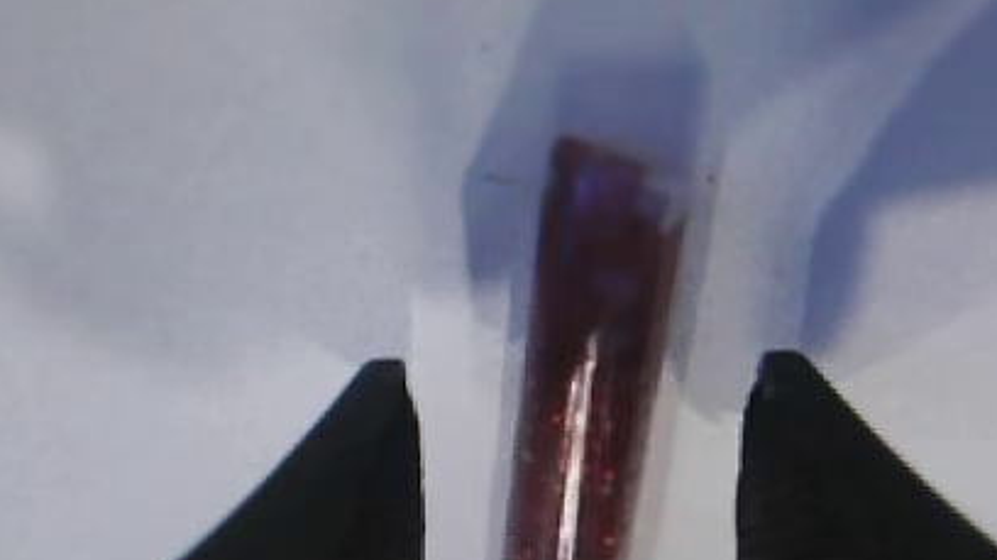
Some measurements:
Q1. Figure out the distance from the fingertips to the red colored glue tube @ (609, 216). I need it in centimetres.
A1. Roughly 2.0 cm

